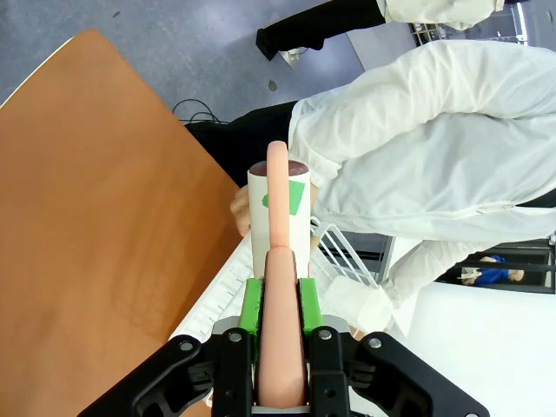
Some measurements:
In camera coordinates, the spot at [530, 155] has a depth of 36 cm.
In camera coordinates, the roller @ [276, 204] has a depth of 16 cm.
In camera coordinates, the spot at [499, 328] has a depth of 126 cm.
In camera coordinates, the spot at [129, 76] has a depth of 39 cm.
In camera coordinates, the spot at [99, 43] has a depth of 34 cm.
